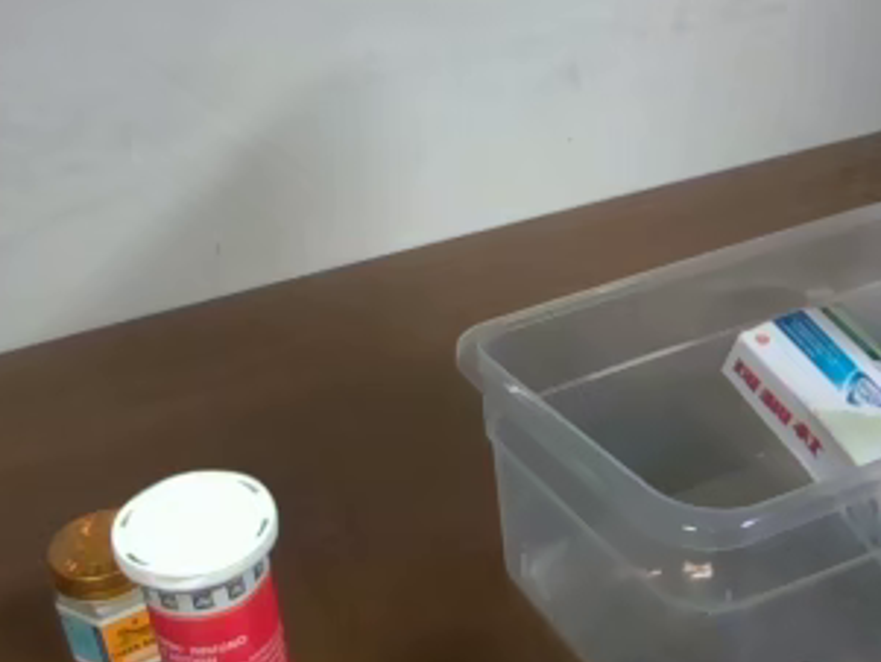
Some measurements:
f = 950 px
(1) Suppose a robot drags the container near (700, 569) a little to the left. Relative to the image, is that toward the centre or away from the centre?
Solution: toward the centre
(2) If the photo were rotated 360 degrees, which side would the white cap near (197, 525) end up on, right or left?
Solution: left
